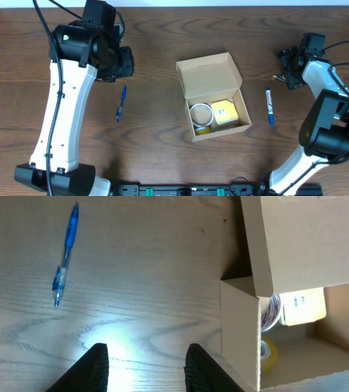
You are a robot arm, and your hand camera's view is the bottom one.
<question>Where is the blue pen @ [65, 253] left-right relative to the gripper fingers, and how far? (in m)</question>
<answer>Left by 0.109 m</answer>
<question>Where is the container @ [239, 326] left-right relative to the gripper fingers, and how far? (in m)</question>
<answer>Right by 0.136 m</answer>
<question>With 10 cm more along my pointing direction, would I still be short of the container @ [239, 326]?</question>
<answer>Yes</answer>
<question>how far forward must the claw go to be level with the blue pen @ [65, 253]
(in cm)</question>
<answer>Around 24.4 cm</answer>
